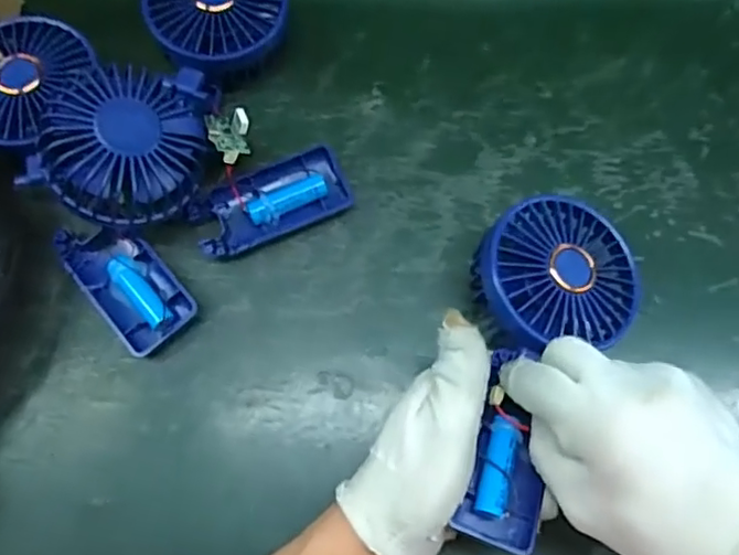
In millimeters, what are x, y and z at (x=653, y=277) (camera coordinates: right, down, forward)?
(174, 0, 406)

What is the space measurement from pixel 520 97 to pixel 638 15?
4.16 inches

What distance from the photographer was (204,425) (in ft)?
1.248

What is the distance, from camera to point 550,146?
42.8 centimetres

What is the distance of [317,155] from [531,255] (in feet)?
0.489

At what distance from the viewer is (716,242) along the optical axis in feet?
1.342

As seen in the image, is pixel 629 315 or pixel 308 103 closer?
pixel 629 315

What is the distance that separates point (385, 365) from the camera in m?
0.389

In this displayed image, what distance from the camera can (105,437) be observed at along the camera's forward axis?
37.6 centimetres

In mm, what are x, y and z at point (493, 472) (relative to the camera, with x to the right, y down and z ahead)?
(60, 94, 320)

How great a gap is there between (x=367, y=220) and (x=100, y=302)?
16.7 centimetres

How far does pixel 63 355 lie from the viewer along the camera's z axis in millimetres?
387

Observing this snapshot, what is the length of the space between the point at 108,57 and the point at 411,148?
20.5 centimetres

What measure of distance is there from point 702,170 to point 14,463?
44.9cm

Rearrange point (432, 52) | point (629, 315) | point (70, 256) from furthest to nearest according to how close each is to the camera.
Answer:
point (432, 52) > point (70, 256) > point (629, 315)

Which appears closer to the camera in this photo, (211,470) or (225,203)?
(211,470)

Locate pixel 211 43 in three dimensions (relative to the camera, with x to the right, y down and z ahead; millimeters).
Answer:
(-96, -142, 402)

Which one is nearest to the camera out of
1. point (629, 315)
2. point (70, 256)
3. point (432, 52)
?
point (629, 315)

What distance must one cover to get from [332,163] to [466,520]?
22.2 centimetres

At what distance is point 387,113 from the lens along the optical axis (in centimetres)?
43.4

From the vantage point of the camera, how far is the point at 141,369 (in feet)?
1.270

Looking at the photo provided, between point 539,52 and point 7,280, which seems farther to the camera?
point 539,52

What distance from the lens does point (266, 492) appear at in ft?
1.207
